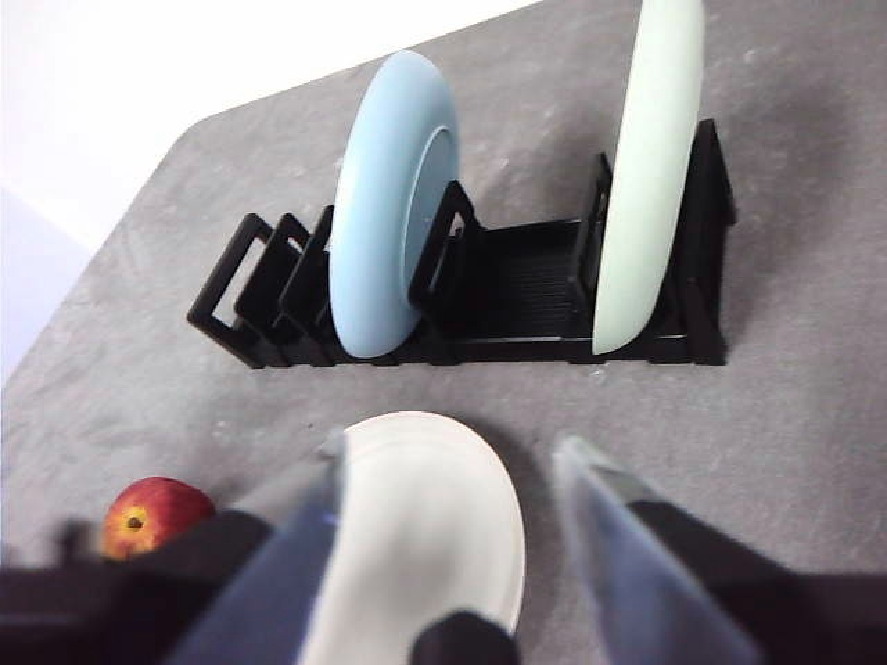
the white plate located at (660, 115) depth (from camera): 23 cm
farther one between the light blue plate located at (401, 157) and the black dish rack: the black dish rack
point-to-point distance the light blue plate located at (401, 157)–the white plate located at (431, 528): 22 cm
